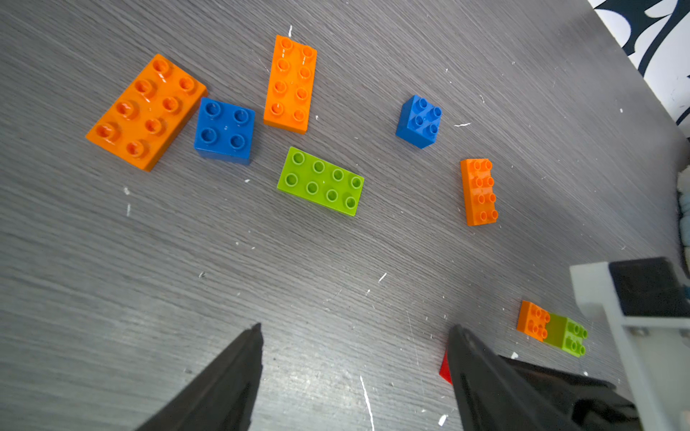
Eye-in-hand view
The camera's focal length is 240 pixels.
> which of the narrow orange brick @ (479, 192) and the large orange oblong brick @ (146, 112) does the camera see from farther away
Farther: the narrow orange brick
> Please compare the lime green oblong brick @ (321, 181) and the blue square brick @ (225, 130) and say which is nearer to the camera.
Looks like the blue square brick.
